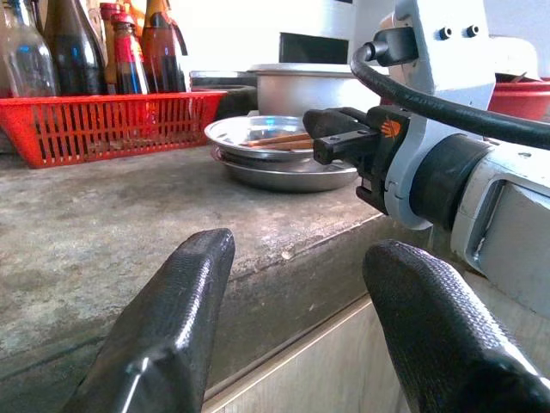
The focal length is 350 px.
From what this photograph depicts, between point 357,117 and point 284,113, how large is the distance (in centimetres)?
31.9

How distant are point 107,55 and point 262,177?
311 mm

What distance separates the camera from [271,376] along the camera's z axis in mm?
256

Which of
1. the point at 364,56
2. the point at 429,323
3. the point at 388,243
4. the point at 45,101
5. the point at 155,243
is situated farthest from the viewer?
the point at 45,101

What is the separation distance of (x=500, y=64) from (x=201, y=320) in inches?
27.36

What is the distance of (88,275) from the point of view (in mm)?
198

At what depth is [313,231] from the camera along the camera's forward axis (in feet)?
0.856

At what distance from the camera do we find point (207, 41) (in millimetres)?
748

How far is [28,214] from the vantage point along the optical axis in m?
0.282

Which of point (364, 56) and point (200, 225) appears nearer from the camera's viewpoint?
point (364, 56)

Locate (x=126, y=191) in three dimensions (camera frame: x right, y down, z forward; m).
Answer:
(-0.148, -0.013, 0.342)

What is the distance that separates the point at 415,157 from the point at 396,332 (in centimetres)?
10.6

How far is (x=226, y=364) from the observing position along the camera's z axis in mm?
218

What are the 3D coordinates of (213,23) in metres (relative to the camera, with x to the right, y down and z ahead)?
(-0.136, -0.388, 0.746)

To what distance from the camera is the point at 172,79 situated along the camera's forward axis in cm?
50.5

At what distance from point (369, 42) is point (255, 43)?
74.4 centimetres

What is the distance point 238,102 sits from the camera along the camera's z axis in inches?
25.90

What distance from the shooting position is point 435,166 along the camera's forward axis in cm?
16.2

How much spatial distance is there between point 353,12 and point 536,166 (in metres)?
1.017

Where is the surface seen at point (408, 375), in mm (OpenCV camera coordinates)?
(28, 36, 73)

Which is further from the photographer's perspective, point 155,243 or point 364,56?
point 155,243

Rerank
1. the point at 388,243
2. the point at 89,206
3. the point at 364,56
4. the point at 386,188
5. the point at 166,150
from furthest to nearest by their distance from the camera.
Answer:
the point at 166,150 → the point at 89,206 → the point at 386,188 → the point at 364,56 → the point at 388,243
